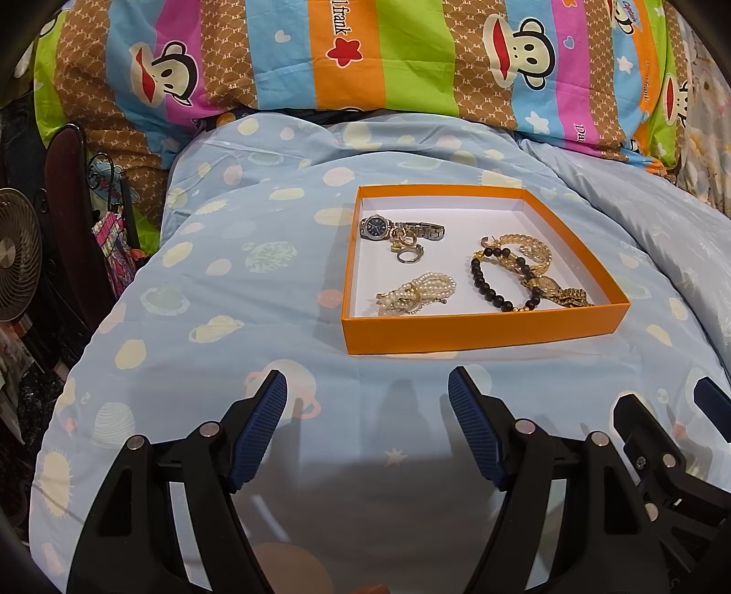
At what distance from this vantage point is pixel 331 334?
180 millimetres

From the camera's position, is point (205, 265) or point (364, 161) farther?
point (364, 161)

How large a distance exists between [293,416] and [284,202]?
292 mm

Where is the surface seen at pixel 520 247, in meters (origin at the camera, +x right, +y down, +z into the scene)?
(0.147, -0.047, 0.236)

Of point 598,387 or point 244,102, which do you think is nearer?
point 598,387

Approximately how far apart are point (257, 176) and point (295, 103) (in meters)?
0.171

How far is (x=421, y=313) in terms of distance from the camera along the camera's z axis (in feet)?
0.621

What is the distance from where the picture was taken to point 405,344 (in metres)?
0.157

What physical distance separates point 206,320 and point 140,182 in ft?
1.675

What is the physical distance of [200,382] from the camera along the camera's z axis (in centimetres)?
15.4

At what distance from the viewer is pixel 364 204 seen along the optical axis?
307mm

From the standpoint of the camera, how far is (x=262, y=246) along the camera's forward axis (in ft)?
0.886

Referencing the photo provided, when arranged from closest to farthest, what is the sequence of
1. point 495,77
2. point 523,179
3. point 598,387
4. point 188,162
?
point 598,387, point 523,179, point 495,77, point 188,162

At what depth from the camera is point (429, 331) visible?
0.489ft

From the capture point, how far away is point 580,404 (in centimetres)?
12.1

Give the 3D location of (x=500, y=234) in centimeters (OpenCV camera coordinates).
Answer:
(13.8, -6.4, 26.0)

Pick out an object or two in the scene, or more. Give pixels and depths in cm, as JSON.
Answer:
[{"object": "blue bedsheet", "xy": [219, 292], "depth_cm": 22.1}]

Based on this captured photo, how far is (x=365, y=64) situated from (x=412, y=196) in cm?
34.9
